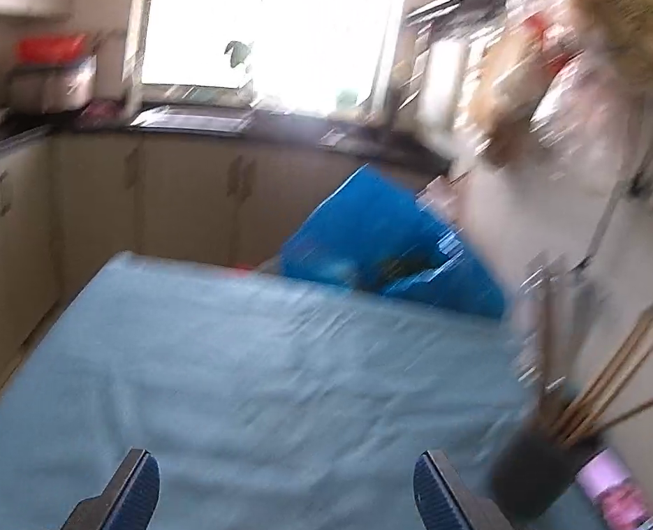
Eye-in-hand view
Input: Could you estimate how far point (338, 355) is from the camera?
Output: 0.49 m.
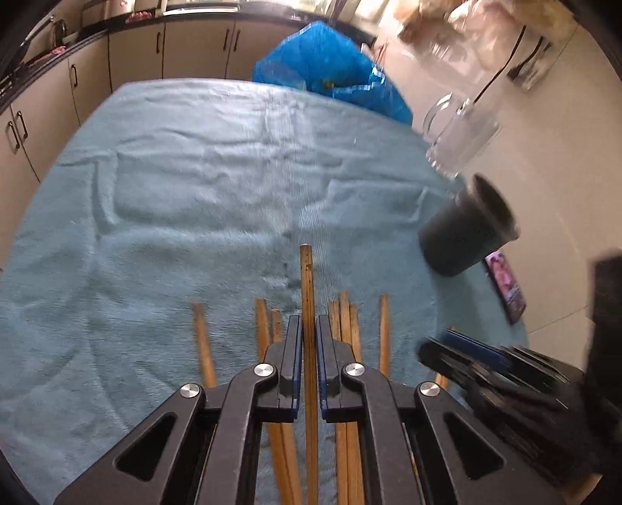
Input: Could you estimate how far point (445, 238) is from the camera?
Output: 0.23 m.
